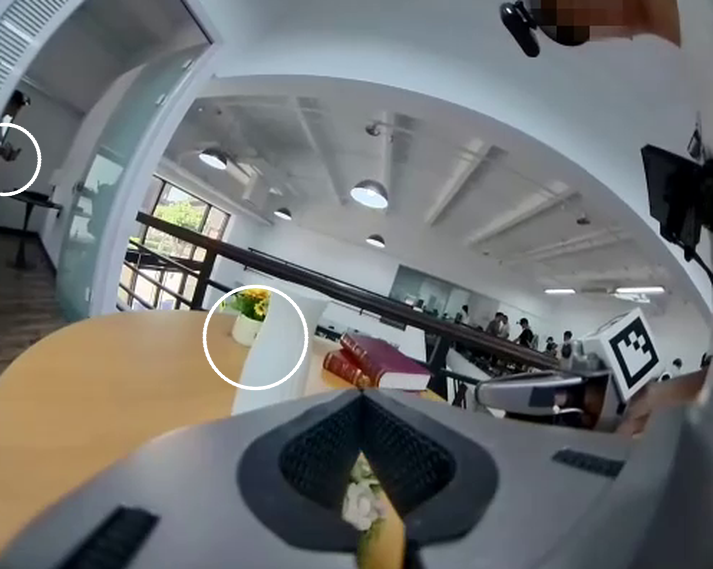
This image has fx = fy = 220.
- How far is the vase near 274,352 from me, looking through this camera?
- 0.8 ft
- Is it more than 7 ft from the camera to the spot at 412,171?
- yes
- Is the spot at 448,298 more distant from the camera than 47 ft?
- no
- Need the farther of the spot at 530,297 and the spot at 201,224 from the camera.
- the spot at 530,297
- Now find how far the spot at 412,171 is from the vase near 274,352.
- 15.2 ft
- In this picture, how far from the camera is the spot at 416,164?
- 12.2 ft
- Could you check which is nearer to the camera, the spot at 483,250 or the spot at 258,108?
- the spot at 258,108
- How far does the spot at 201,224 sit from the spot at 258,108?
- 10.8 ft
